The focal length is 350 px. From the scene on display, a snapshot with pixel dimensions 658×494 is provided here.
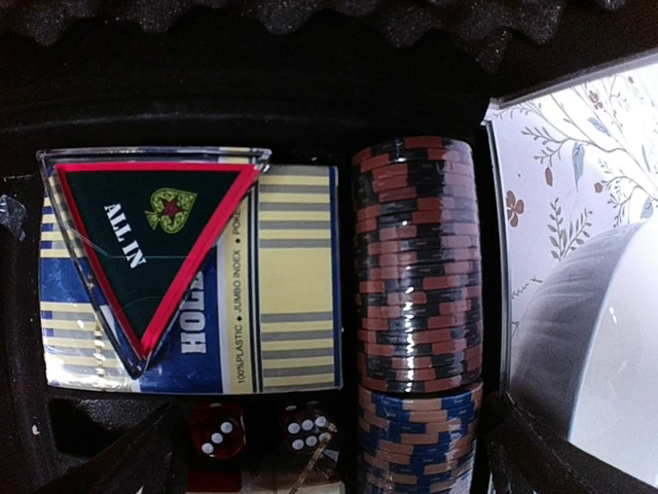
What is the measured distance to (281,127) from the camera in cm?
8.7

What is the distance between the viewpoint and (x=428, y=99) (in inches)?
3.67

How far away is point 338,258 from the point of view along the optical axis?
0.099m

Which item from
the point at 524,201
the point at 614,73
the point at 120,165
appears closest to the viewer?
the point at 614,73

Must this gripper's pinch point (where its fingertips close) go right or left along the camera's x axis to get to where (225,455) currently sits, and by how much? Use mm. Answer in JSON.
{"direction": "left", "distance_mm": 33}

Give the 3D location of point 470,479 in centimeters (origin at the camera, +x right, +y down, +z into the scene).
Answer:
(4.4, 7.3, 8.7)

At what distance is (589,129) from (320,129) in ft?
0.629

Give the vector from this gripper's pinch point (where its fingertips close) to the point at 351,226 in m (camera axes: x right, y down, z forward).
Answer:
(0.005, -0.058, 0.010)

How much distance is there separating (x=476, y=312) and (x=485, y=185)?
0.042m

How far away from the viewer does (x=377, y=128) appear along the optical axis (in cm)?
9.1

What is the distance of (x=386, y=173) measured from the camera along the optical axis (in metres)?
0.092

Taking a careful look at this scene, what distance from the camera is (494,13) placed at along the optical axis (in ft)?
0.234

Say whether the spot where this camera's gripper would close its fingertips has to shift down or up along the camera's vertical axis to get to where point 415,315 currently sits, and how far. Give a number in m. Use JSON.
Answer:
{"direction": "up", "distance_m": 0.035}

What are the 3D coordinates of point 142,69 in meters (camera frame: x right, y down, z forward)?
(-0.049, -0.046, 0.075)

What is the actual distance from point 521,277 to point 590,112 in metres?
0.136

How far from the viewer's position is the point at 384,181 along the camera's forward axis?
0.092 m

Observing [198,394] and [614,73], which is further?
[198,394]

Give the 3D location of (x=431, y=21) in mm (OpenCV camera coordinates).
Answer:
(27, -61, 79)

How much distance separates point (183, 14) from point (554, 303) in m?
0.138

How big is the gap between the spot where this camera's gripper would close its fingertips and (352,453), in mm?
16

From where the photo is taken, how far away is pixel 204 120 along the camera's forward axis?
81 mm

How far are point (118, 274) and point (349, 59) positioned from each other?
0.084 m

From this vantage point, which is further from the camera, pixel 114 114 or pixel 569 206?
pixel 569 206

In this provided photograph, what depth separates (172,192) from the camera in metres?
0.085

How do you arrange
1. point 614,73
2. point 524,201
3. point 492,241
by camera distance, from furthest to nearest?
point 524,201
point 492,241
point 614,73

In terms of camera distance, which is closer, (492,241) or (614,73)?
(614,73)
